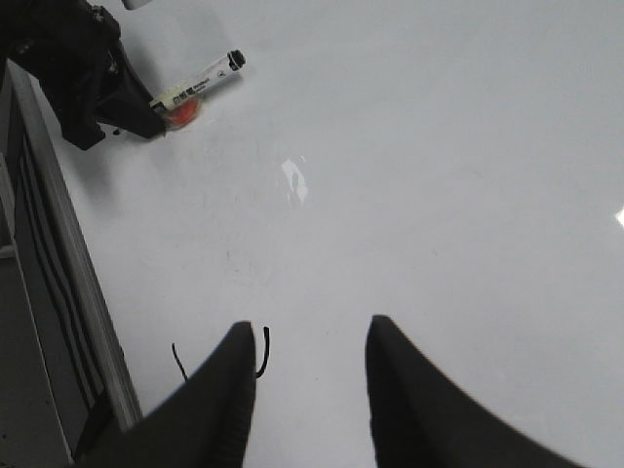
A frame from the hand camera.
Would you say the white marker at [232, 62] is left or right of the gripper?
left
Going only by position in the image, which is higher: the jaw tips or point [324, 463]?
the jaw tips
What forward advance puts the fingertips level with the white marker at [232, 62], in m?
0.325
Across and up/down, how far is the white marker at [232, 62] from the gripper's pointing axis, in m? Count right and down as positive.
[-0.066, -0.056]
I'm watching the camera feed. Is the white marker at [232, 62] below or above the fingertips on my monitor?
above
